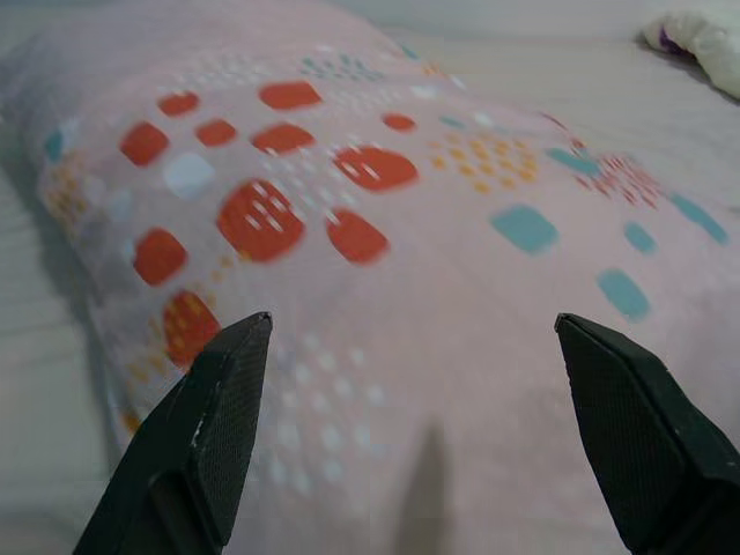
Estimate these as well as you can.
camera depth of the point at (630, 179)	26 centimeters
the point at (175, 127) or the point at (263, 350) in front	the point at (263, 350)
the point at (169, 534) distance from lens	7 centimeters
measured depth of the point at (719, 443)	7 centimeters
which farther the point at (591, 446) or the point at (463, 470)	the point at (463, 470)
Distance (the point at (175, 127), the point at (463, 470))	22 centimeters
